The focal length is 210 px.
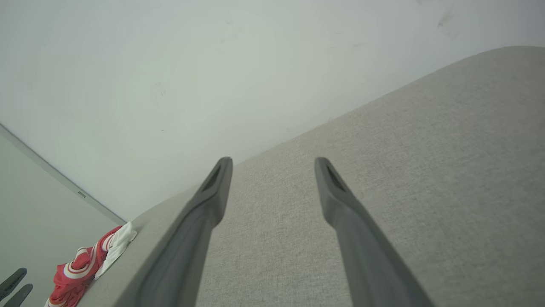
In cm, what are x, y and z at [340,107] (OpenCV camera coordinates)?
(20.7, -12.9, 61.5)

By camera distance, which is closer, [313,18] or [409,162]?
[409,162]

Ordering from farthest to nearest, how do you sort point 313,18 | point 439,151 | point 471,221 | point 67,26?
point 67,26
point 313,18
point 439,151
point 471,221

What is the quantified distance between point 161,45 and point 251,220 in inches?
21.86

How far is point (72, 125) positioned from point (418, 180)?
1.07 metres

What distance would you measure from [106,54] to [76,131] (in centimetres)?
38.0

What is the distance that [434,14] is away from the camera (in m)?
0.47

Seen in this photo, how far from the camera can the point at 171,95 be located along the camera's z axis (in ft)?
2.14

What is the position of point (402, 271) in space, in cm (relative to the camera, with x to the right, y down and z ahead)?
(3.5, 3.3, 5.4)

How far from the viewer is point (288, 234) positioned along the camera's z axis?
25.4cm

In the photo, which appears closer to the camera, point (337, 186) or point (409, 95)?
point (337, 186)

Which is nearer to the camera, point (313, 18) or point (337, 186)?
point (337, 186)

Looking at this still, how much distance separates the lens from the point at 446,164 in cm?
21.2

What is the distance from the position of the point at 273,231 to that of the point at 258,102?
445mm

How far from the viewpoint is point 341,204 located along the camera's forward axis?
0.249ft

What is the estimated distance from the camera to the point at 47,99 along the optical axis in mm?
711

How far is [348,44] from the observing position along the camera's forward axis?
525 mm

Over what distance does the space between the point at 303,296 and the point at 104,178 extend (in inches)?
40.96

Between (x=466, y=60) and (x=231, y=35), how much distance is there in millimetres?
512

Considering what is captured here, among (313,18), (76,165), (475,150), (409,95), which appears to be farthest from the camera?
(76,165)

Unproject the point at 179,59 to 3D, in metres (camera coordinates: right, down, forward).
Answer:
(-0.264, -0.263, 0.590)

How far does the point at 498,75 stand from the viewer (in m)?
0.27

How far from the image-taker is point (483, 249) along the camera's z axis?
147mm
